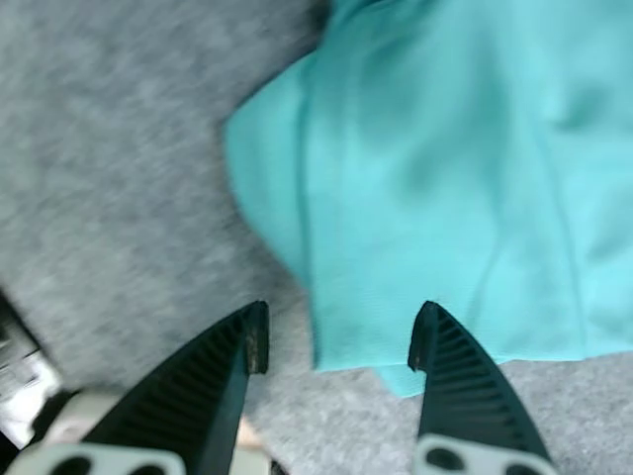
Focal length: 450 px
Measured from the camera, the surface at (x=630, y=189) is 150 millimetres away.
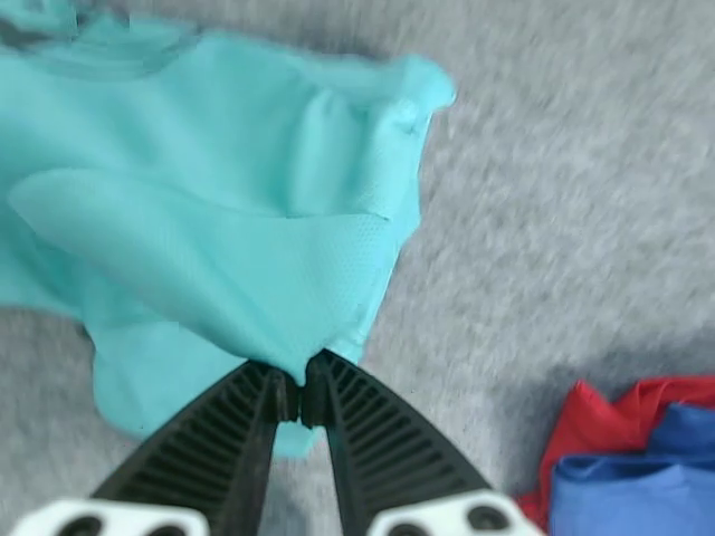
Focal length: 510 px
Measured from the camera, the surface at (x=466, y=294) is 267 millimetres away.
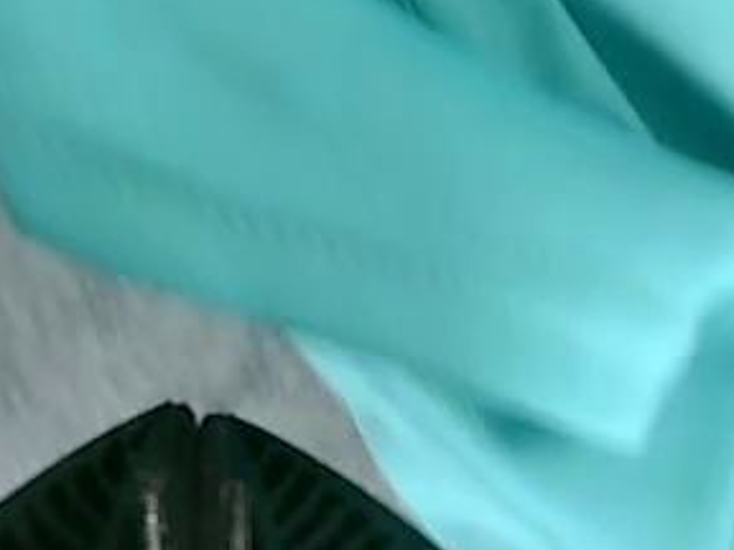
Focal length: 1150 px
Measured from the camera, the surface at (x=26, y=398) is 162 millimetres away.
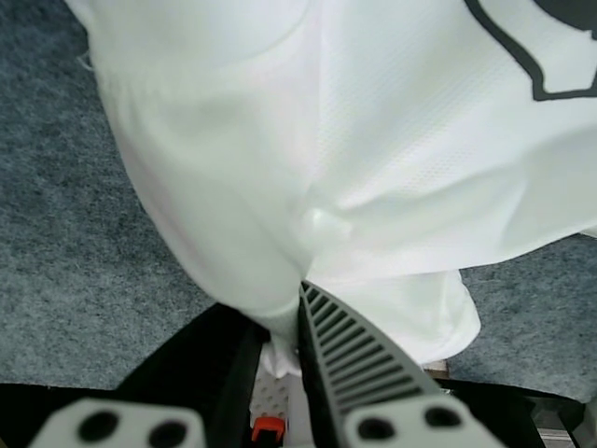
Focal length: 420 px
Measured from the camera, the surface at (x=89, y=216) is 183 millimetres away.
